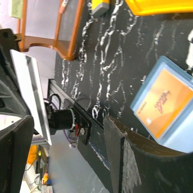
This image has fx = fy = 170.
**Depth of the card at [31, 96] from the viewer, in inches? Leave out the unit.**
6.2

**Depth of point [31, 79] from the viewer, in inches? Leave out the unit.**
5.6

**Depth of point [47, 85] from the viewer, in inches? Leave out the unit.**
31.4

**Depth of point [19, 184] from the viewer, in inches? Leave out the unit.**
4.2

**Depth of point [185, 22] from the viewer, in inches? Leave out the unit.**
9.2

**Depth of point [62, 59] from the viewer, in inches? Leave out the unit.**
25.4

